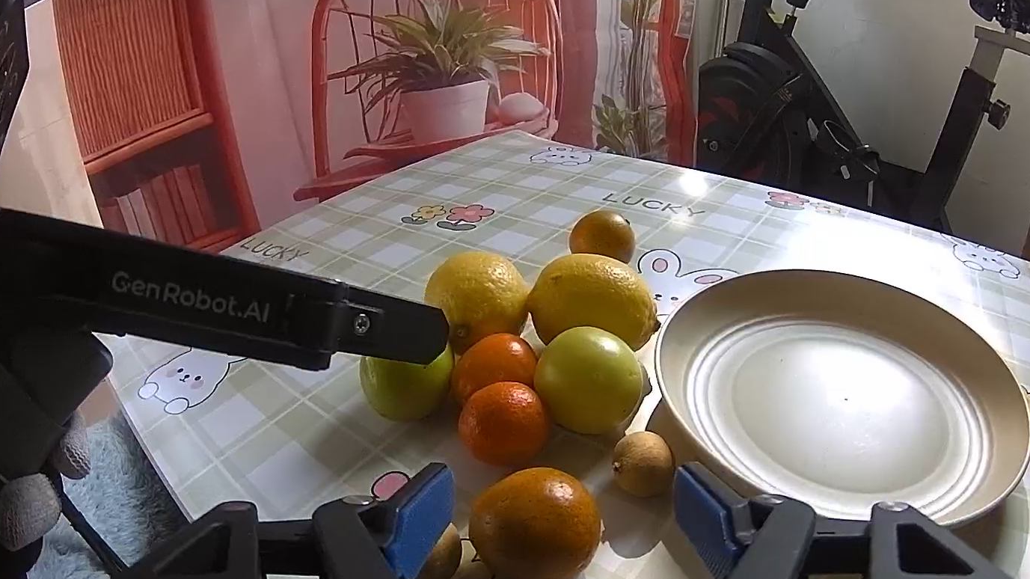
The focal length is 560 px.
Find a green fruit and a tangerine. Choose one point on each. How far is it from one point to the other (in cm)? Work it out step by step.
Green fruit: pixel (587, 373), depth ≈ 23.5 cm
Tangerine: pixel (504, 424), depth ≈ 22.3 cm
Difference in the image plane ≈ 3.9 cm
Depth difference = 23.5 - 22.3 = 1.2 cm
Distance = √(difference in the image plane² + depth difference²) = √(3.9² + 1.2²) = 4.1 cm
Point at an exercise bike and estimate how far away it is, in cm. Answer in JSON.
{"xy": [770, 120], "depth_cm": 114.5}
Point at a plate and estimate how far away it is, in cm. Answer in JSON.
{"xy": [841, 394], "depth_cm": 26.0}
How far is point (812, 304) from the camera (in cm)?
31.5
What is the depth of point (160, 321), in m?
0.094
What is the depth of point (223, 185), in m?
0.626
